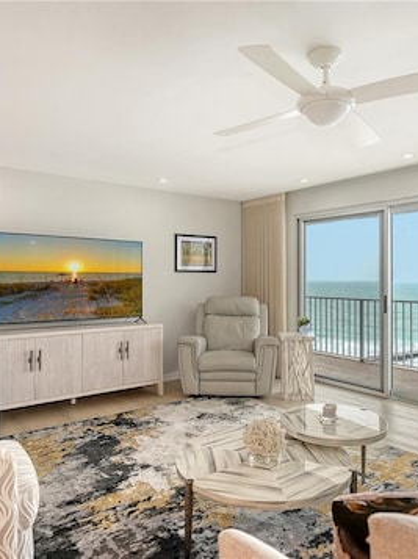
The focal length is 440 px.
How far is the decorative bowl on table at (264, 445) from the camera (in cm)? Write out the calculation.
Edges: (264, 416), (264, 468)
True span ≈ 23.4 cm
Span in pixels = 468 − 416 = 52 px
Distance = focal length × true span / span in pixels = 440 × 23.4 / 52 = 198.0 cm
